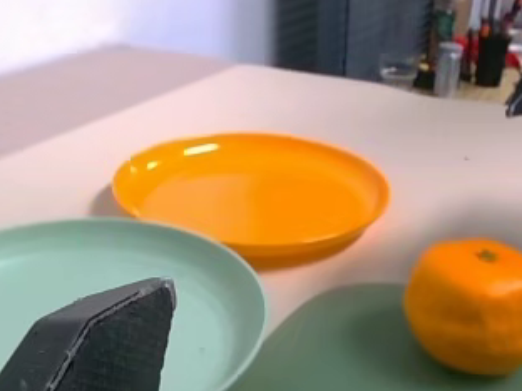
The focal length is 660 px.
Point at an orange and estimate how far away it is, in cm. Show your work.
Location: (475, 294)
Endpoints: (477, 239), (477, 375)
Apparent span = 375 - 239 = 136 px
Actual span ~ 6.5 cm
Distance from the camera = focal length * actual span / apparent span = 660 * 6.5 / 136 = 31.5 cm
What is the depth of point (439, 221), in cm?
48.2
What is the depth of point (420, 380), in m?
0.32
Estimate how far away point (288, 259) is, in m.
0.42
